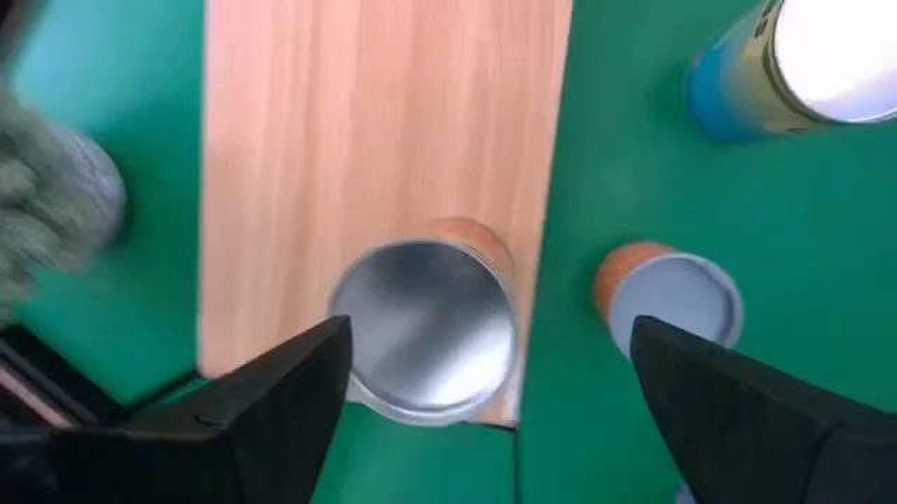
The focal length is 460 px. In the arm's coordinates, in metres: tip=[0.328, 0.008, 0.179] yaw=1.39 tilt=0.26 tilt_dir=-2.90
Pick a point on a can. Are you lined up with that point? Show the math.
Can: at (795, 74)
Going straight down, the gripper lands at: (497, 300)
Error right in the picture ≈ 0.112 m
Error up in the picture ≈ 0.079 m
Picture right, in the arm's axes = (cos(yaw), sin(yaw)) = (cos(1.39), sin(1.39)) = (0.180, 0.984)
Picture up, in the arm's axes = (-sin(yaw), cos(yaw)) = (-0.984, 0.180)
Move = error right * picture right + error up * picture up = 0.112 * (0.180, 0.984) + 0.079 * (-0.984, 0.180) = (-0.058, 0.124) m
New position = tip + move = (0.328, 0.008) + (-0.058, 0.124) = (0.270, 0.132) m
Length of the move = sqrt((-0.058)^2 + 0.124^2) = 0.137 m
Lined up (within 0.02 m)? 0.137 >= 0.02, so no
